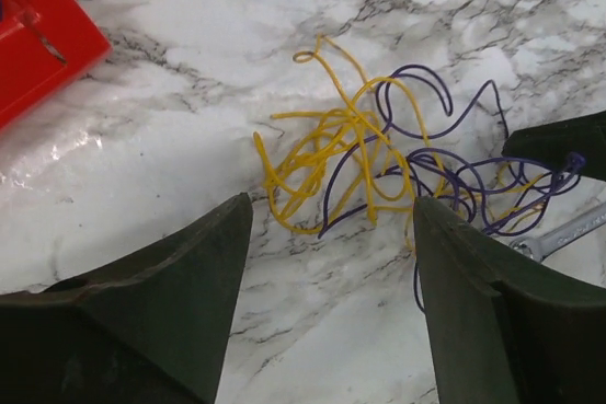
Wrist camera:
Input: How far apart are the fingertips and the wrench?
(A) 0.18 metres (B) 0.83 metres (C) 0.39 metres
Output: (A)
